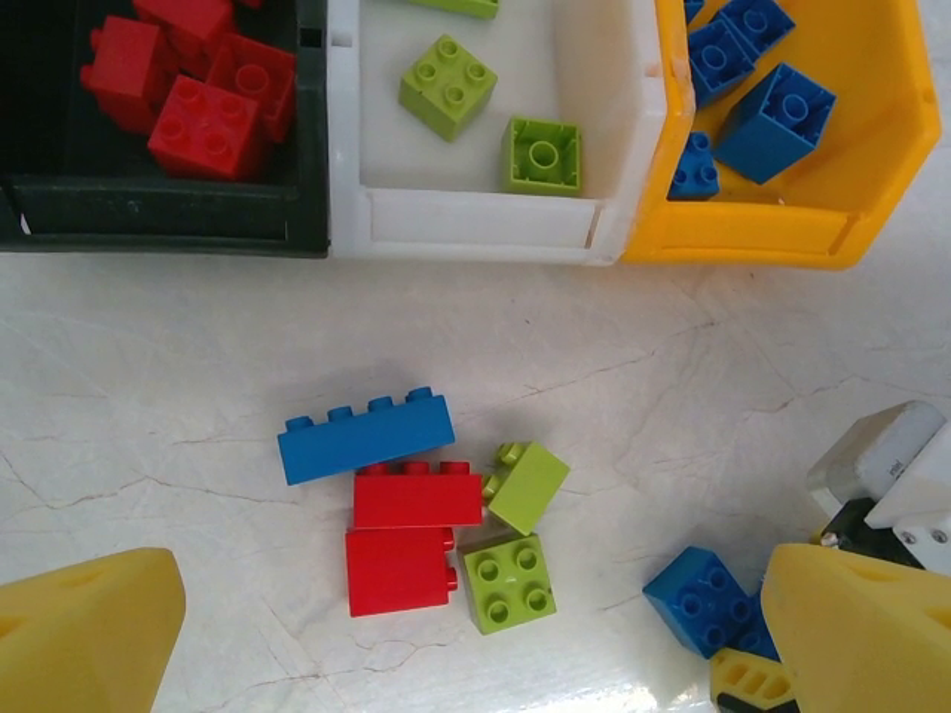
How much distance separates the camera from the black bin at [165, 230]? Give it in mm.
213 millimeters

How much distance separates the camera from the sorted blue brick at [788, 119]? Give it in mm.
263 millimeters

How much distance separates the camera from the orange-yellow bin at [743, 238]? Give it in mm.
254 millimeters

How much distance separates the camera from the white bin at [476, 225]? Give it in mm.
232 millimeters

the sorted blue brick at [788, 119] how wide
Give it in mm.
42 millimeters

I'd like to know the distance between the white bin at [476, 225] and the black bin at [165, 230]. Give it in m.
0.116 meters

